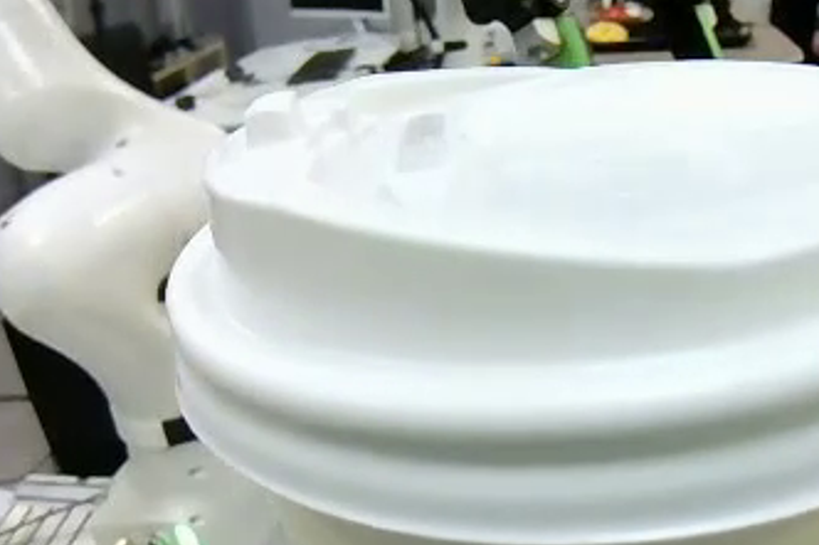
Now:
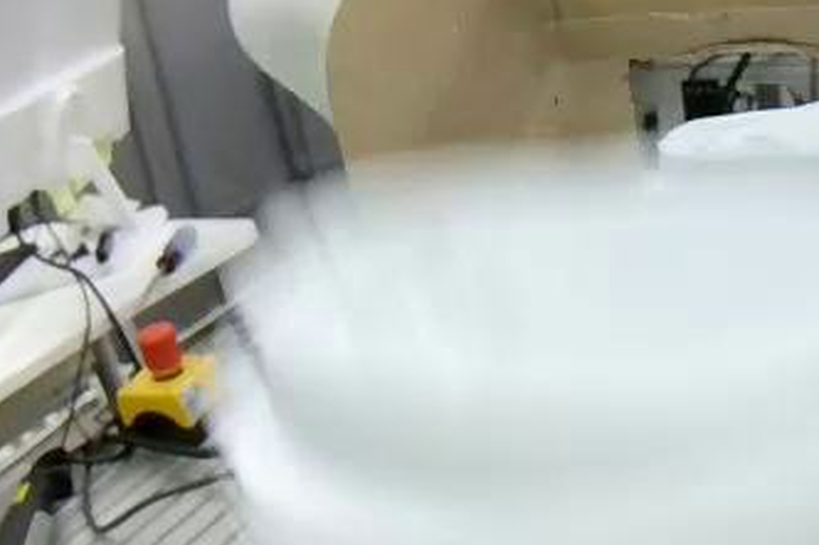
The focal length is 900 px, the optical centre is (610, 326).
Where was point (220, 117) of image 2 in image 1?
out of view
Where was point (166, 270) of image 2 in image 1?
out of view
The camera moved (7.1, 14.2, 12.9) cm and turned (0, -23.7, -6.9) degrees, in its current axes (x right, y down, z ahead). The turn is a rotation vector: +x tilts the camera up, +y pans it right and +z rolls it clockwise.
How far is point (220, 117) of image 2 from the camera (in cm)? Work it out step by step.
In image 1: out of view, so can't triangulate
Estimated depth ≈ 334.8 cm
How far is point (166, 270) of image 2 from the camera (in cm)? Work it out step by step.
In image 1: out of view, so can't triangulate
Estimated depth ≈ 85.2 cm
